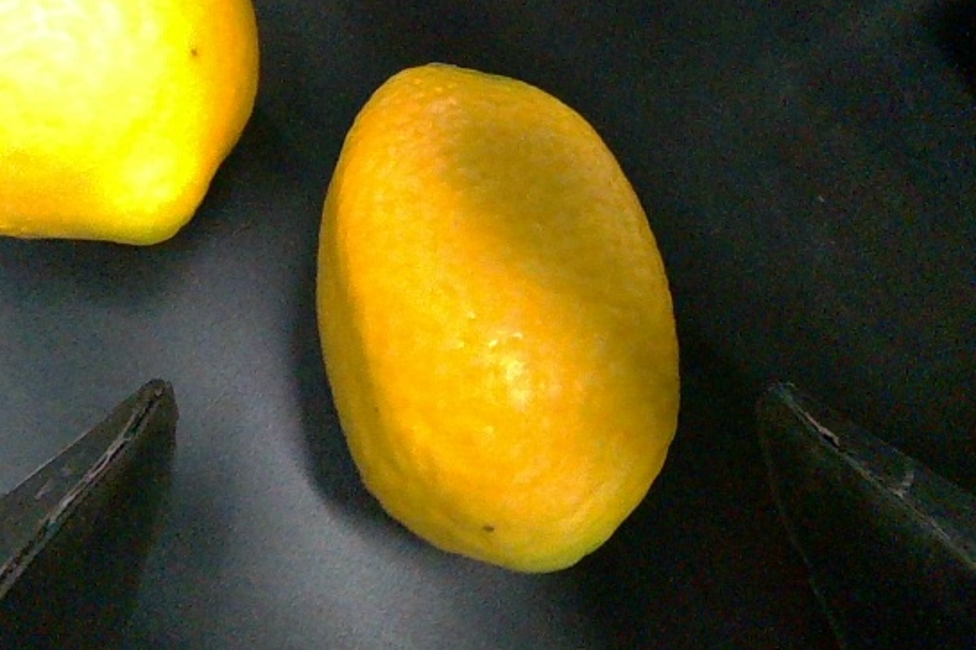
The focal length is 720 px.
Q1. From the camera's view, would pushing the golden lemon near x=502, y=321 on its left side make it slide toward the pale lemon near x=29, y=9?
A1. no

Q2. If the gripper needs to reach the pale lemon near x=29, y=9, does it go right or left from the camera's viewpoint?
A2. left

